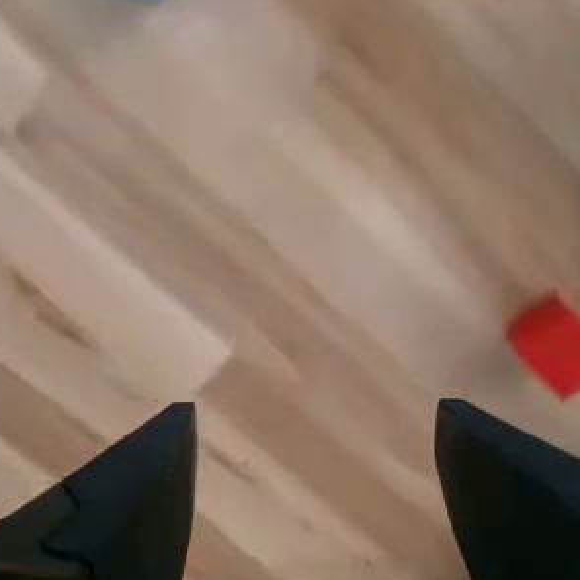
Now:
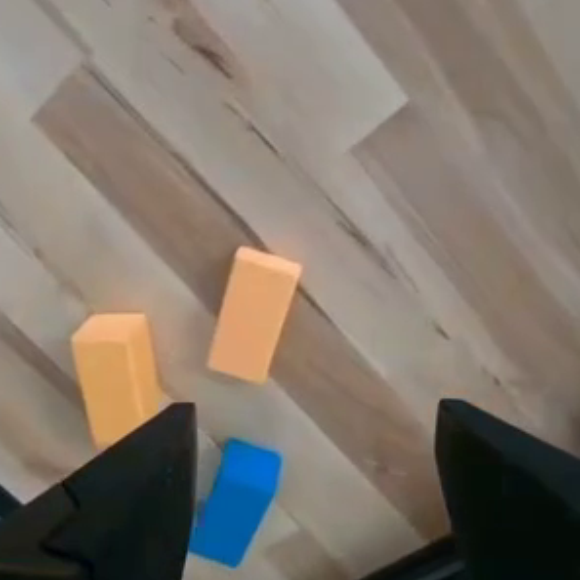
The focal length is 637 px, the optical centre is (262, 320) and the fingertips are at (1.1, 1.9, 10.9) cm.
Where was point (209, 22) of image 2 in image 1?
[61, 308]
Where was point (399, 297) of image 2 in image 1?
[265, 503]
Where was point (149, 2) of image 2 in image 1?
[16, 301]
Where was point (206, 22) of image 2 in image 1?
[58, 309]
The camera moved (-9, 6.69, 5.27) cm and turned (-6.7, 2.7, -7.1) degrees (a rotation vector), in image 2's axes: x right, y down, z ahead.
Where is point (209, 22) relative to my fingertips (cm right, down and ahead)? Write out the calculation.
Match in image 1: (61, 308)
Lens distortion: small
Corrected for the turn = (61, 308) rotated by (6.7, -2.7, 7.1) degrees = (33, 205)
Parallax in y = 205 - 22 = 183 px
Pixels from centre = 205 - 320 = -115 px
Depth = (focal length · move down - pixels from centre · move ahead) / parallax = (637 · 6.69 - (-115) · 5.27) / 183 = (4261.53 - (-606.05)) / 183 = 4867.58 / 183 = 26.6 cm
Right of the camera = (x - centre x) · depth / focal length = (209 - 262) · 26.6 / 637 = -2.2 cm
Down from the camera = (y - centre y) · depth / focal length = (22 - 320) · 26.6 / 637 = -12.4 cm
From the fingertips = (right, down, depth) - fingertips = (-2.2, -12.4, 26.6) - (1.1, 1.9, 10.9) = (-3.3, -14.3, 15.7) cm
If I closed now, would that point be between the fingertips? no
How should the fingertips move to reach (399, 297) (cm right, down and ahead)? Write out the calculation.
Match in image 1: (265, 503)
Lens distortion: small
Corrected for the turn = (265, 503) rotated by (6.7, -2.7, 7.1) degrees = (218, 422)
Parallax in x = 218 - 399 = -181 px
Pixels from centre = 218 - 262 = -44 px
Depth = (focal length · move right - pixels from centre · move ahead) / parallax = (637 · (-9) - (-44) · 5.27) / (-181) = (-5733 - (-231.88)) / (-181) = -5501.12 / (-181) = 30.4 cm
Right of the camera = (x - centre x) · depth / focal length = (399 - 262) · 30.4 / 637 = 6.5 cm
Down from the camera = (y - centre y) · depth / focal length = (297 - 320) · 30.4 / 637 = -1.1 cm
From the fingertips = (right, down, depth) - fingertips = (6.5, -1.1, 30.4) - (1.1, 1.9, 10.9) = (5.4, -3.0, 19.5) cm
If I closed now, would that point be between the fingertips? no
